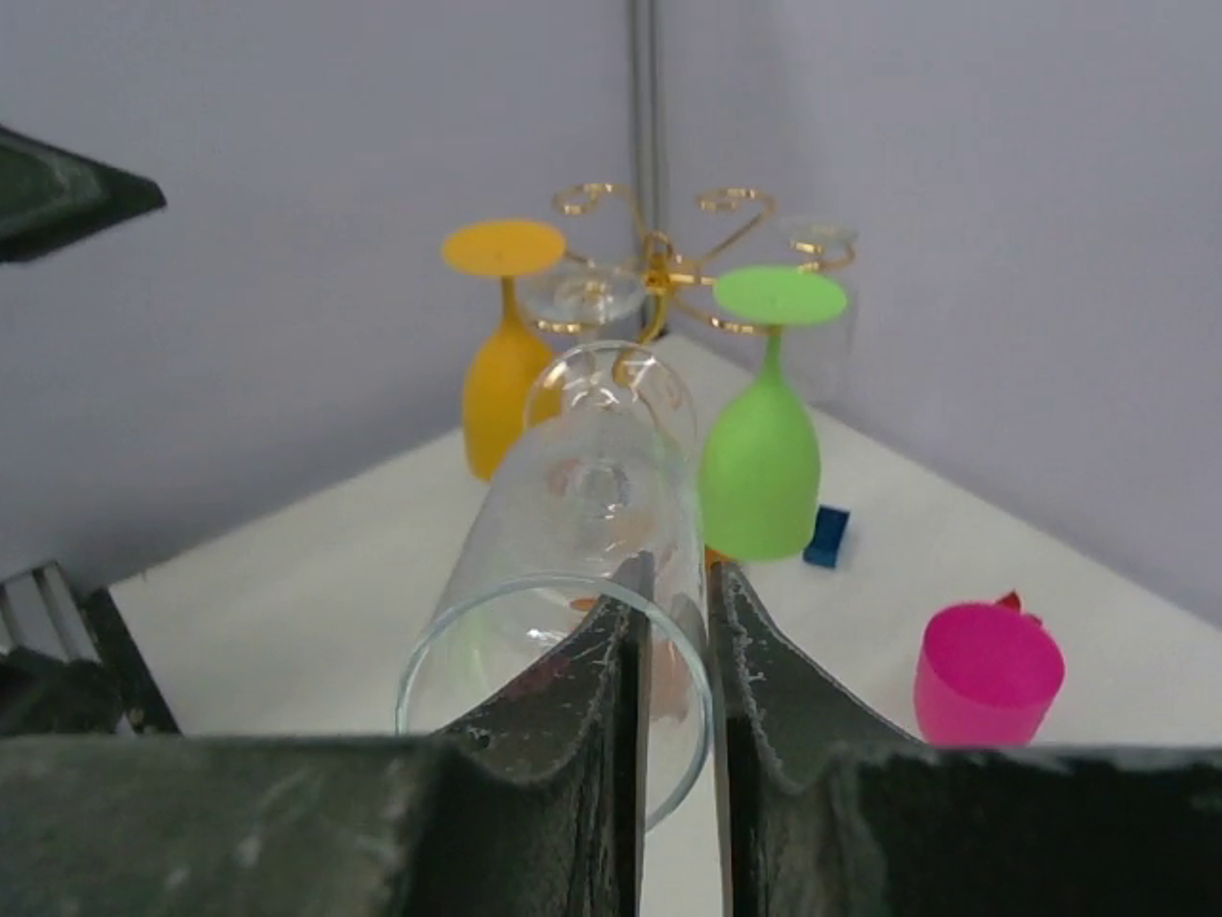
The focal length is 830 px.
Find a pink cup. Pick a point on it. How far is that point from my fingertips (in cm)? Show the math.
Where the fingertips would meet: pixel (683, 578), depth ~ 14.9 cm
Pink cup: pixel (988, 679), depth ~ 53.1 cm
Ahead = object depth - fingertip depth = 53.1 - 14.9 = 38.2 cm
Right of the fingertips ~ 18.6 cm
Down from the fingertips ~ 11.8 cm
Distance = sqrt(ahead**2 + right**2 + down**2) = sqrt(38.2**2 + 18.6**2 + 11.8**2) = 44.1 cm
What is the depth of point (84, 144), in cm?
64.1
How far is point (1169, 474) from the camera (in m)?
0.715
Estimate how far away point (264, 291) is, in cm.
78.7
